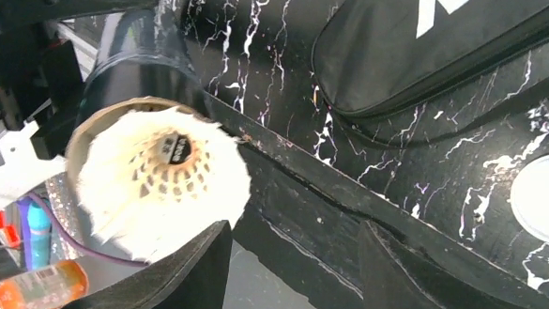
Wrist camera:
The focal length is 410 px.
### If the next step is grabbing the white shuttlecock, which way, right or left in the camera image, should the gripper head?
left

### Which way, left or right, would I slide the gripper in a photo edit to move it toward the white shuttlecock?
left

